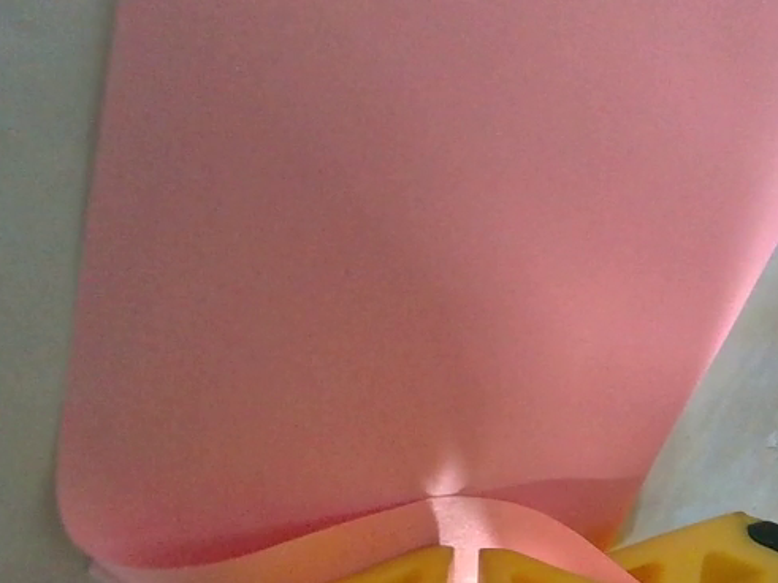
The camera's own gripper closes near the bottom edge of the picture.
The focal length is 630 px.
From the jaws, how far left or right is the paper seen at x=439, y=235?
left: 0.3 centimeters

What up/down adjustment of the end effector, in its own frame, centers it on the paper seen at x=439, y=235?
up: 5.3 centimeters

